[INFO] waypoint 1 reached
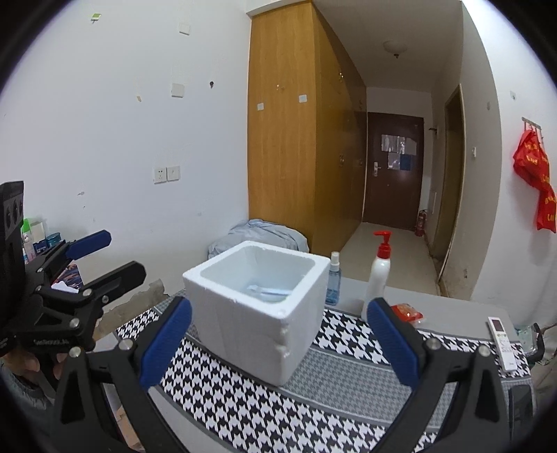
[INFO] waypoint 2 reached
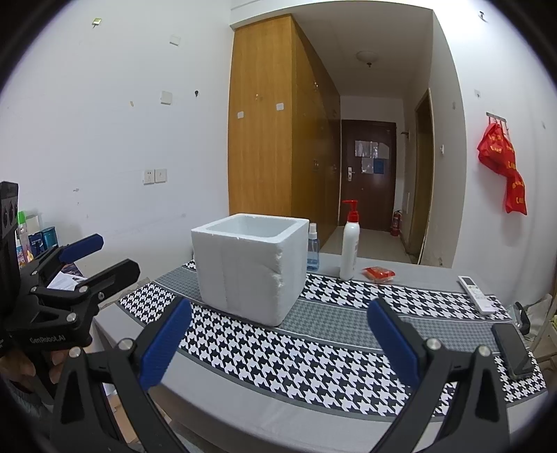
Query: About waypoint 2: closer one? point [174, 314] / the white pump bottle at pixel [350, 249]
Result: Point [174, 314].
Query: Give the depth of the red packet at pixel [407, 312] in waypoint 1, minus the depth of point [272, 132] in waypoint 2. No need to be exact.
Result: -113 cm.
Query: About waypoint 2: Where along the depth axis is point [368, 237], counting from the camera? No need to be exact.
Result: 336 cm.
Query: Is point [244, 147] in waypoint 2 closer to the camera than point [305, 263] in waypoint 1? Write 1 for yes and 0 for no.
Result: 0
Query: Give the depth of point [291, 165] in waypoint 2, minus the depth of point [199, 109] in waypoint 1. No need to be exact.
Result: 39 cm.
